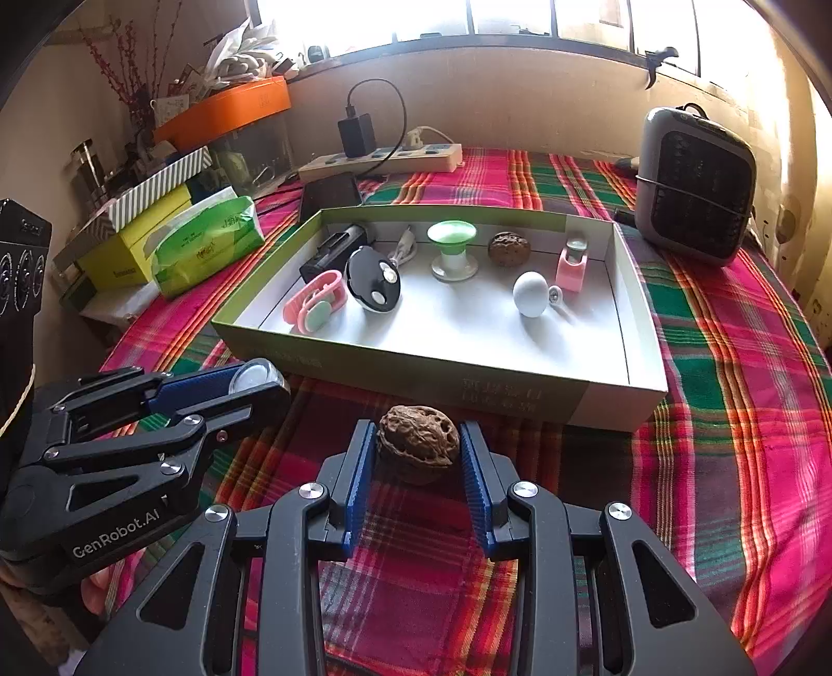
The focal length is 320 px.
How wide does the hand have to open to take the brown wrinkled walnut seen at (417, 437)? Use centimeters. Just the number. 2.9
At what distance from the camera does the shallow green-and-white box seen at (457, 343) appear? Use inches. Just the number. 6.9
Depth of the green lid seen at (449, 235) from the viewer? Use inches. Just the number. 7.8
